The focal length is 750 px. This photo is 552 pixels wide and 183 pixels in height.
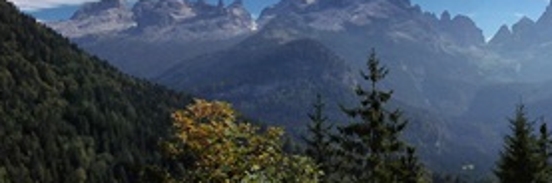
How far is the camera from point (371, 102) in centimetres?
4800

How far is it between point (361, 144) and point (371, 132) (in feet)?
5.15

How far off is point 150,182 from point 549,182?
104ft

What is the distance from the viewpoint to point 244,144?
25.1m

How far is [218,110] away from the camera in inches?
934

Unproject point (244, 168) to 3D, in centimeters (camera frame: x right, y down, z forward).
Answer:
(-77, 195, 1946)

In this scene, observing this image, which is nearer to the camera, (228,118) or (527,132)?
(228,118)

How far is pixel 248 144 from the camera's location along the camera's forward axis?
79.2ft

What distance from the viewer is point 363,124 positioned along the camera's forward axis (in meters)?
48.5

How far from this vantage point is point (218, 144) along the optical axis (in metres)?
21.9

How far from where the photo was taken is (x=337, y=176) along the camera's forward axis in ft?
179

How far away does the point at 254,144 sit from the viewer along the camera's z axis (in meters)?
22.2

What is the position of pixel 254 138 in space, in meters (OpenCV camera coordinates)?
(-0.60, 1.36, 22.27)

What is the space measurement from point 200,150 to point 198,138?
0.43 meters

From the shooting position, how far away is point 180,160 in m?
26.3

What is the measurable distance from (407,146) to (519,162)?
23.9 feet

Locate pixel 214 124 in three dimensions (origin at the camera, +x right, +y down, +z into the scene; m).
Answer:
(-1.76, 0.95, 22.47)

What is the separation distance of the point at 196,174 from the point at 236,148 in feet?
4.29

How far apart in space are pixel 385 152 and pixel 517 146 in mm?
8470
